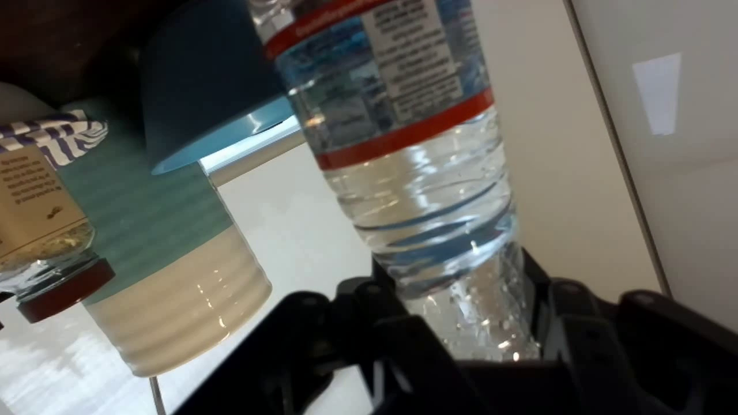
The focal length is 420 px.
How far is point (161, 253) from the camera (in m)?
0.301
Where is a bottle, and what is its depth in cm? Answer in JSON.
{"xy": [380, 65], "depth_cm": 10.4}
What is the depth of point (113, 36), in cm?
21.9
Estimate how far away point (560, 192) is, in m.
1.311
